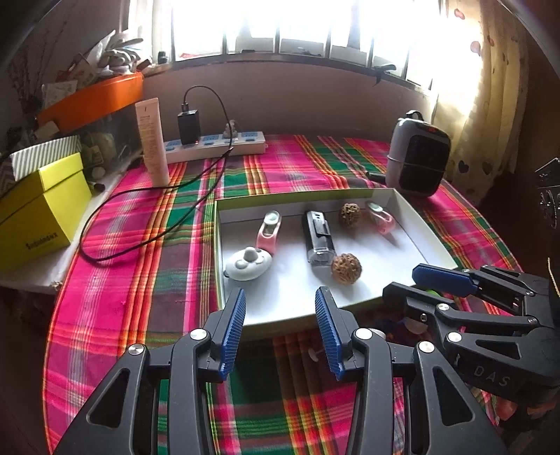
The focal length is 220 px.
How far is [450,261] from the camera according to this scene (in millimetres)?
183

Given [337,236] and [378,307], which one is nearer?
[378,307]

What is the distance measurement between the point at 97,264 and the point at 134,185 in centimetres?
18.4

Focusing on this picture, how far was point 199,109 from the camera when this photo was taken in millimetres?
467

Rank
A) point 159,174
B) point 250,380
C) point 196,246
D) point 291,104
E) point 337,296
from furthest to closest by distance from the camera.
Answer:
point 291,104
point 159,174
point 196,246
point 337,296
point 250,380

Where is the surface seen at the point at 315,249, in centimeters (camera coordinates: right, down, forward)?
(3.4, 1.1, 20.4)

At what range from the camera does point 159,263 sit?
207 mm

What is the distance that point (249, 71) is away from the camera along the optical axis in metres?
0.428

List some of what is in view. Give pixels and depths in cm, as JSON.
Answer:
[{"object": "black charger", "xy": [189, 127], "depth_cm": 35.8}, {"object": "tray", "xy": [428, 231], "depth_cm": 21.7}, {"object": "plaid tabletop", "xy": [140, 280], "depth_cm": 18.9}]

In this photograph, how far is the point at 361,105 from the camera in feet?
1.706

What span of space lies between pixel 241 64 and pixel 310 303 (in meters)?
0.564

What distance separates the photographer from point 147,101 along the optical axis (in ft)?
0.718

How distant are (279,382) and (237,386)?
0.032 metres

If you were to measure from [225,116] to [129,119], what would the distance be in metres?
0.262

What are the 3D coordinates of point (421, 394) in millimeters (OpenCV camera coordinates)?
(44, 49, 42)

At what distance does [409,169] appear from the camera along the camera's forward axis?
11.38 inches

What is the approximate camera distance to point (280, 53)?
408 mm

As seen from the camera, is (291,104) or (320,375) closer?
(320,375)
